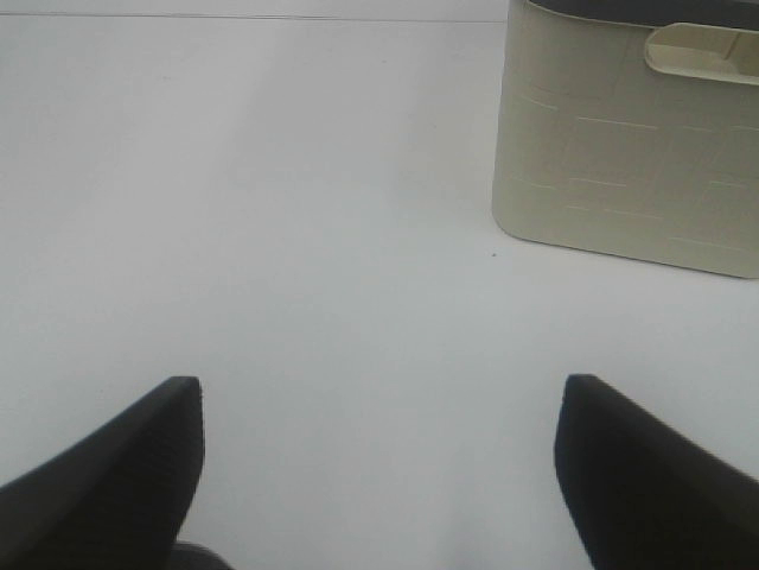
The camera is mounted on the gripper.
- you're the gripper. is the cream bin at <629, 156> less than 170 mm from your fingertips?
= no
